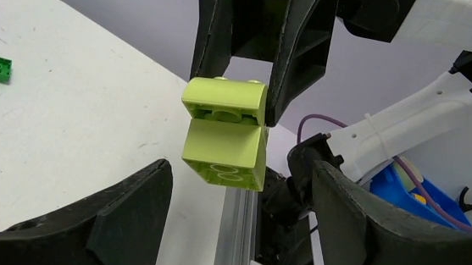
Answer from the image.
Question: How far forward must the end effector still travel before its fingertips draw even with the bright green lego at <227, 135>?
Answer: About 6 millimeters

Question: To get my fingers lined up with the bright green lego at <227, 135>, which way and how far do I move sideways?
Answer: 5 millimeters to the left

